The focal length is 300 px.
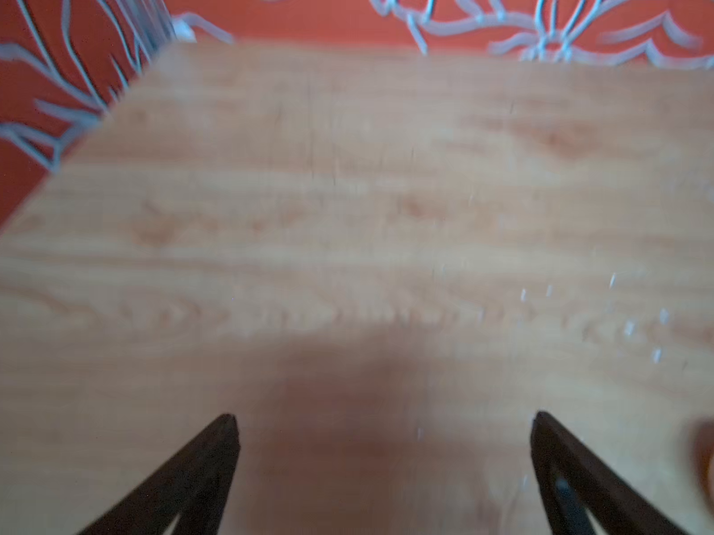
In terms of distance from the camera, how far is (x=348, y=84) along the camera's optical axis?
31.2 cm

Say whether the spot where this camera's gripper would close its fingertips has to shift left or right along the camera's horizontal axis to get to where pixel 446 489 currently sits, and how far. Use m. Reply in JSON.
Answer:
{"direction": "right", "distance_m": 0.033}

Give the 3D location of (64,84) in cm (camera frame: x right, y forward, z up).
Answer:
(-28.0, 30.8, 16.5)

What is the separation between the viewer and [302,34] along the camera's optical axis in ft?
1.22

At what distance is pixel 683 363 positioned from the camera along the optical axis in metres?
0.15

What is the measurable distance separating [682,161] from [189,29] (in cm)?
55.4

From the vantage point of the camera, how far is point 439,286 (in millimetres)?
185

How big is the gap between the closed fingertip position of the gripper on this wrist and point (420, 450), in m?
0.06

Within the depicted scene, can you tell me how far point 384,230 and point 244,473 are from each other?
0.15 metres

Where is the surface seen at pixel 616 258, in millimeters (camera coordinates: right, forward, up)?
(175, 189, 6)

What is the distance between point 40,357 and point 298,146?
0.21m

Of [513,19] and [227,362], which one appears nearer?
[227,362]

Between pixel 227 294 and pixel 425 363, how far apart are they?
0.12 meters

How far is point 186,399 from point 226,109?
0.25m

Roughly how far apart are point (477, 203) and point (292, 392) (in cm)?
17.3

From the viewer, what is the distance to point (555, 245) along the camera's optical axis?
197mm

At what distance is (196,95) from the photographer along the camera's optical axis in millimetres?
310

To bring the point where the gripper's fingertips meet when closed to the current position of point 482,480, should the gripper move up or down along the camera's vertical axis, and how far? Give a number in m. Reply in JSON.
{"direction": "down", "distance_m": 0.043}

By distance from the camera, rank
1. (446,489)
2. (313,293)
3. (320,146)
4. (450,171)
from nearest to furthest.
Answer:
1. (446,489)
2. (313,293)
3. (450,171)
4. (320,146)

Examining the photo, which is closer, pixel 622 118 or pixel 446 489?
pixel 446 489

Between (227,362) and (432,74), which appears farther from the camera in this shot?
(432,74)

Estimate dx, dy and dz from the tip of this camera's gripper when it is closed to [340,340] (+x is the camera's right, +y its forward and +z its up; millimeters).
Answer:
(-16, 76, 9)

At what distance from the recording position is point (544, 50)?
13.69 inches

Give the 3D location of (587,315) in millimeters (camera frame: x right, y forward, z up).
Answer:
(139, 171, -27)

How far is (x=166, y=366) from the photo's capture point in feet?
0.56

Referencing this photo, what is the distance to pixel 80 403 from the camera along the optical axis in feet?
0.54

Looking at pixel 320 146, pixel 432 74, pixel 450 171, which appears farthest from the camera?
pixel 432 74
